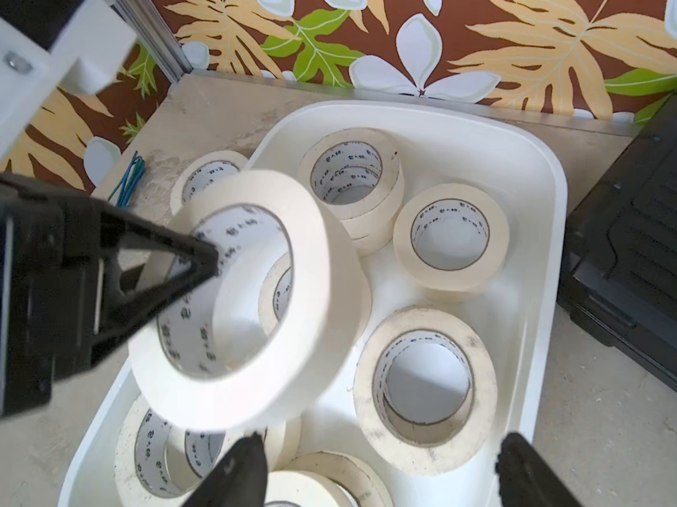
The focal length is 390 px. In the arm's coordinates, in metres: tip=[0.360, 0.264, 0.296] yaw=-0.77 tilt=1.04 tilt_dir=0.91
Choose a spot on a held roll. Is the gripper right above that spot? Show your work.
Held roll: pixel (310, 323)
Going straight down, the gripper lands at: (441, 488)
Error right in the picture ≈ -0.035 m
Error up in the picture ≈ 0.049 m
Picture right, in the arm's axes = (cos(yaw), sin(yaw)) = (cos(-0.77), sin(-0.77)) = (0.718, -0.696)
Picture up, in the arm's axes = (-sin(yaw), cos(yaw)) = (0.696, 0.718)
Move = error right × picture right + error up × picture up = -0.035 × (0.718, -0.696) + 0.049 × (0.696, 0.718) = (0.009, 0.060) m
New position = tip + move = (0.360, 0.264) + (0.009, 0.060) = (0.369, 0.324) m
Length of the move = √(0.009² + 0.060²) = 0.061 m
Lined up (within 0.02 m)? 0.061 ≥ 0.02, so no
